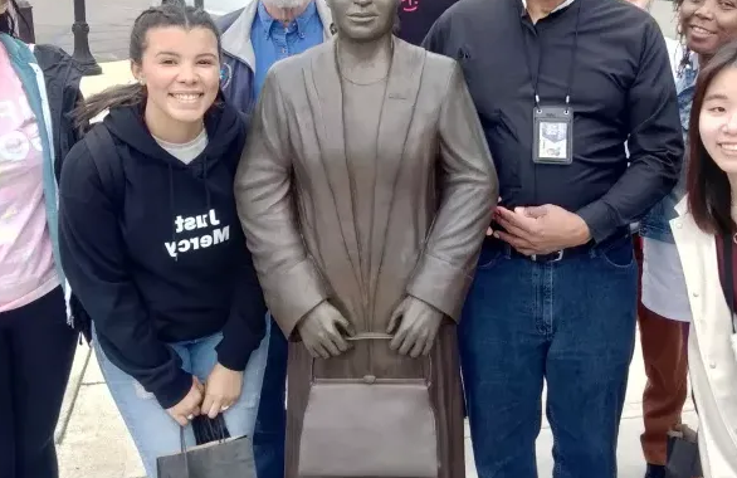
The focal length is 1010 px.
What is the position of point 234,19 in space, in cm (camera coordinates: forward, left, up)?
(350, 46, 76)

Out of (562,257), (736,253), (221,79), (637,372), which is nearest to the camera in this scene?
(736,253)

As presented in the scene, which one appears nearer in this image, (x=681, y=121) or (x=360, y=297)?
(x=360, y=297)

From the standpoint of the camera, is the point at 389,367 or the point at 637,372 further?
the point at 637,372

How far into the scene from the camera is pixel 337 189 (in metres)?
2.37

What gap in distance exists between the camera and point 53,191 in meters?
2.67

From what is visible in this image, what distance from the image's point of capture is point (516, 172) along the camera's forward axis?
2.57m

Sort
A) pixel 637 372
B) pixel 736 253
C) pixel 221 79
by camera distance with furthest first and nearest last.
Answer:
pixel 637 372
pixel 221 79
pixel 736 253

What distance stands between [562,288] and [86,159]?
122 cm

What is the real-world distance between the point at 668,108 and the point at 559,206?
42 cm

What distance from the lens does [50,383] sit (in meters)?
2.82

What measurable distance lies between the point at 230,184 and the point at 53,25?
17772mm

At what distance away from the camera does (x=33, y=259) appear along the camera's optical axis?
2696 millimetres

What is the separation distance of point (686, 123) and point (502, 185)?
908 mm

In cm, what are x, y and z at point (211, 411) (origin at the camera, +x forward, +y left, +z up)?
(264, 39, -44)

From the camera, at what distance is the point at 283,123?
7.90ft

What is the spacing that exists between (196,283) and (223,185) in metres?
0.25

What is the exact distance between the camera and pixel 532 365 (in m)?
2.67

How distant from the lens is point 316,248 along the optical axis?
2.41 m

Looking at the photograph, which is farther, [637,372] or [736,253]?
[637,372]

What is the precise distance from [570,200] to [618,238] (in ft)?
0.63

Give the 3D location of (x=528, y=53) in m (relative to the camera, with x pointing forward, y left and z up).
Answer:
(2.57, -0.42, 0.48)

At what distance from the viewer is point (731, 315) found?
86.6 inches
